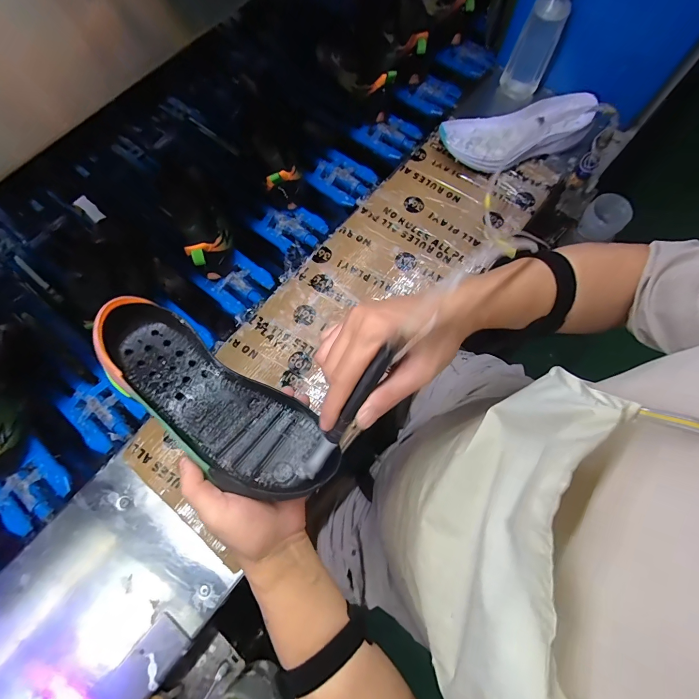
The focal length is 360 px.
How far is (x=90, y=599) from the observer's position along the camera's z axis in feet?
1.425

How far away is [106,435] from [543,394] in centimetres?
58.3

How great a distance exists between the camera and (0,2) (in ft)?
1.495

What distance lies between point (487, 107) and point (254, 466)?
2.852 ft

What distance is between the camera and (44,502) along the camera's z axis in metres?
0.501

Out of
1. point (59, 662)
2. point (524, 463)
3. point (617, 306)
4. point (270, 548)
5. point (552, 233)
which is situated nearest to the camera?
point (524, 463)

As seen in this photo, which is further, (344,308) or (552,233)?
(552,233)

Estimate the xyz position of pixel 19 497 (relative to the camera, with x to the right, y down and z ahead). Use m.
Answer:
(-0.466, 0.209, 0.502)

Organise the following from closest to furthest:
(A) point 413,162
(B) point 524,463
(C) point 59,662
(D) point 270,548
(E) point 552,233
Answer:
(B) point 524,463 < (D) point 270,548 < (C) point 59,662 < (A) point 413,162 < (E) point 552,233

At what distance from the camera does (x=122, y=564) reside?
1.463ft

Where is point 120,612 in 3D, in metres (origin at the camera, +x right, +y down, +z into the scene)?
(-0.275, 0.316, 0.428)

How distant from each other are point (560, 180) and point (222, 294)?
61.3 centimetres

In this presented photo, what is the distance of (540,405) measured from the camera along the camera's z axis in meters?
0.274

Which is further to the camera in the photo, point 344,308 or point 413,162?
point 413,162

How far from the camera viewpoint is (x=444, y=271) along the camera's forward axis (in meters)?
0.564

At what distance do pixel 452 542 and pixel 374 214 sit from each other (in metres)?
0.494

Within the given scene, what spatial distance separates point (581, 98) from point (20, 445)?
1.050 meters

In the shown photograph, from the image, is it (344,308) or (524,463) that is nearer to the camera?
(524,463)

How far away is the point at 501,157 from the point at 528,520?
2.011 feet

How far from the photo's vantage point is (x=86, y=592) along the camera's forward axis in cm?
43.7

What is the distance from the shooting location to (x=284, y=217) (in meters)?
0.636

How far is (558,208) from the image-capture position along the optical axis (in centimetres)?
68.1

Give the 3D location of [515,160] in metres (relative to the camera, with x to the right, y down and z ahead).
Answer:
(0.292, -0.332, 0.626)
